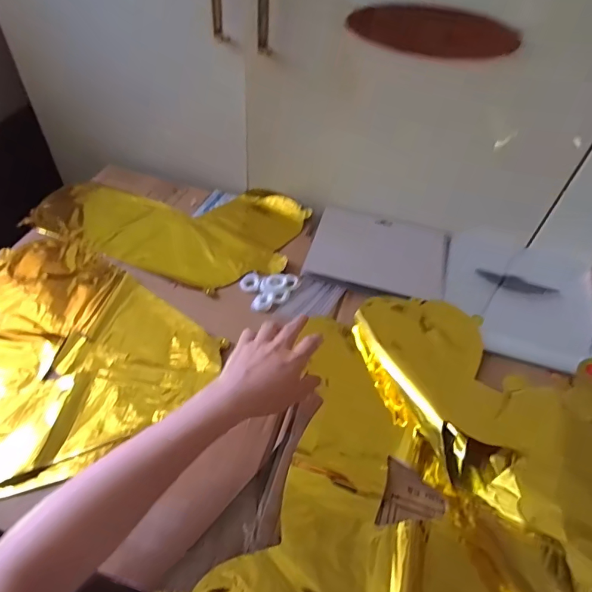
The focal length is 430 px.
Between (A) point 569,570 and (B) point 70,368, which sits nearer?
(A) point 569,570

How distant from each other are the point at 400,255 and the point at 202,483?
0.479 metres

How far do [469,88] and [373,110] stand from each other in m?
0.133

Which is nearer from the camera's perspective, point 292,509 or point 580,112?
point 292,509

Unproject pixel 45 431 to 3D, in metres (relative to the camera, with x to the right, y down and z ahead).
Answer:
(-0.269, 0.147, 0.432)

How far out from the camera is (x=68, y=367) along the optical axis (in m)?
0.485

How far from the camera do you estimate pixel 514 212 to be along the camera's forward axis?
0.651 m

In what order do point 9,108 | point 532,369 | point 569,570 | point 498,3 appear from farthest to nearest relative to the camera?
point 9,108 > point 498,3 > point 532,369 > point 569,570

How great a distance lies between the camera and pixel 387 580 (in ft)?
1.190

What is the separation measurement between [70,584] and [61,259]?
0.454 meters

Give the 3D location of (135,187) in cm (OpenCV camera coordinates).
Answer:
(-29.5, -19.3, 77.9)

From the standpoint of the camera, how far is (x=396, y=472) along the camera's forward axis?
434 millimetres

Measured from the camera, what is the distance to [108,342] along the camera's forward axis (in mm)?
507

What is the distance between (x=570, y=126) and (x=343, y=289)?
0.365 m

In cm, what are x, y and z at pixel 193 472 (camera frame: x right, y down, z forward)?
(-10.6, 18.1, 41.2)

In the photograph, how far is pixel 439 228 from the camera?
0.697m

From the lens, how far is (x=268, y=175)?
0.711 metres

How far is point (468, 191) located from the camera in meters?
0.675

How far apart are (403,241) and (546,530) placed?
46.2 cm

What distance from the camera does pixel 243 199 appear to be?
0.748m

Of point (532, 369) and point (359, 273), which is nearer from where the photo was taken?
point (532, 369)

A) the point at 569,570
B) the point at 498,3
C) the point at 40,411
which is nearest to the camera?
the point at 569,570

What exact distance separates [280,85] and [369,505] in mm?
574
